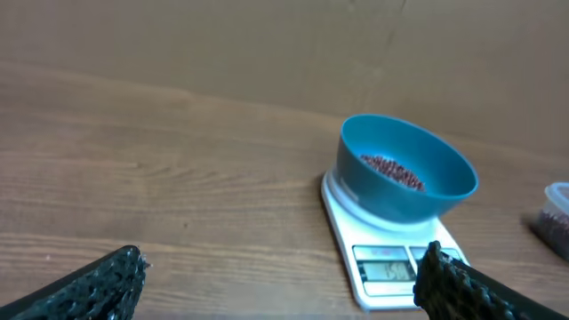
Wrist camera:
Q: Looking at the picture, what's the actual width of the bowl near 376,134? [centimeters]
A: approx. 13.7 cm
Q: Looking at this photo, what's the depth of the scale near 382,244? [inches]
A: approx. 12.8 in
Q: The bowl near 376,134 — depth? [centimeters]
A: approx. 42.2 cm
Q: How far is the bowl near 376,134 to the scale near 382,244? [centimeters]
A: approx. 16.7 cm
